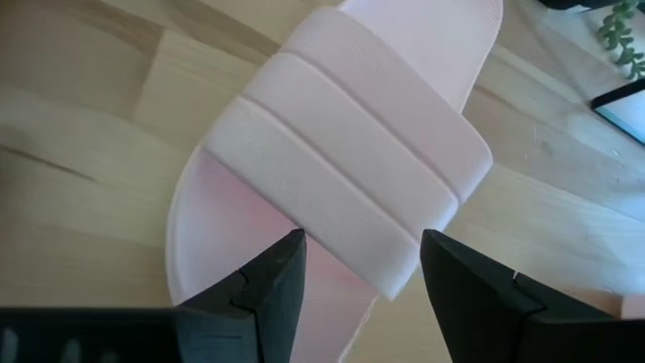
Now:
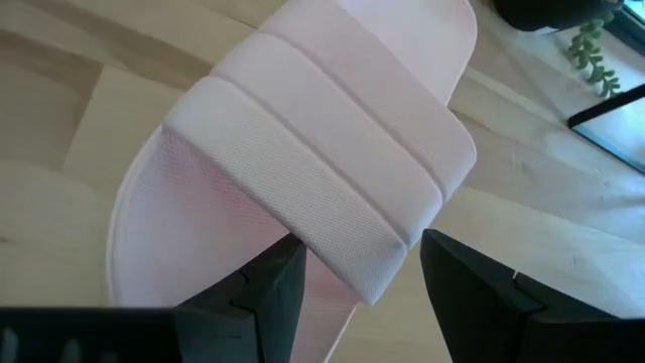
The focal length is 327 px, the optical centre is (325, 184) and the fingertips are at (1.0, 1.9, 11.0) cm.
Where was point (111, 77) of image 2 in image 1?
[172, 40]
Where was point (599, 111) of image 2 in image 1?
[623, 93]
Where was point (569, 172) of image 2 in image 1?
[589, 153]
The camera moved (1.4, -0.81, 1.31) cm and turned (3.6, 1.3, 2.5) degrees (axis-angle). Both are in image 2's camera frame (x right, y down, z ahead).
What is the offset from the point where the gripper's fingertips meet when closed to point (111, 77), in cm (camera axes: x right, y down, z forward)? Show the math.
In image 1: (172, 40)
Lens distortion: small
With the camera's turn undone = (172, 40) rotated by (-3.6, -1.3, -2.5) degrees = (161, 69)
Disparity in x = 161 - 111 = 50 px
Pixels from centre = 161 - 325 = -164 px
Depth = (focal length * move right - pixels from centre * move ahead) / disparity = (327 * 1.4 - (-164) * 1.31) / 50 = (457.8 - (-214.84)) / 50 = 672.64 / 50 = 13.5 cm
Right of the camera: about -9.0 cm
Down from the camera: about -4.5 cm
From the fingertips = (right, down, depth) - fingertips = (-9.0, -4.5, 13.5) - (1.0, 1.9, 11.0) = (-10.0, -6.4, 2.5) cm
Between the fingers? no
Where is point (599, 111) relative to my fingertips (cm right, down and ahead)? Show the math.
In image 1: (623, 93)
Lens distortion: small
With the camera's turn undone = (623, 93) rotated by (-3.6, -1.3, -2.5) degrees = (601, 104)
Disparity in y = 104 - 111 = -7 px, too small to triangulate
Estimated depth: about 24.0 cm
Right of the camera: about 20.4 cm
Down from the camera: about -5.5 cm
From the fingertips = (right, down, depth) - fingertips = (20.4, -5.5, 24.0) - (1.0, 1.9, 11.0) = (19.4, -7.4, 13.0) cm
Between the fingers? no
